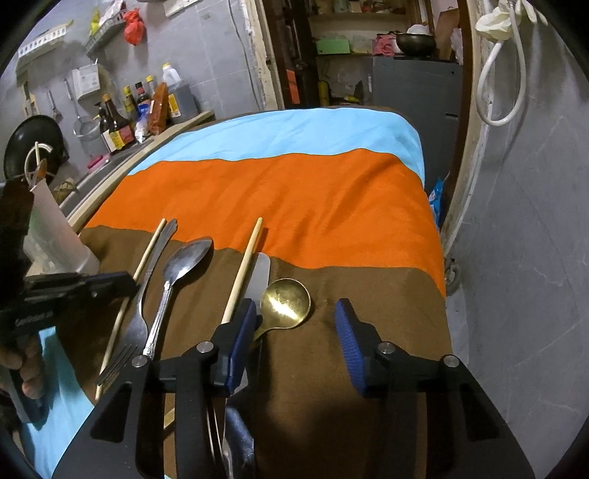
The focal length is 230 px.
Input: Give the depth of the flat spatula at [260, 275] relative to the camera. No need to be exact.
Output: 15 cm
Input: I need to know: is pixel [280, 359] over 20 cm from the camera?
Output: no
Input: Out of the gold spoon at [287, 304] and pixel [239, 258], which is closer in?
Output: the gold spoon at [287, 304]
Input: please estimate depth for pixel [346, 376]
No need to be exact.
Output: 10 cm
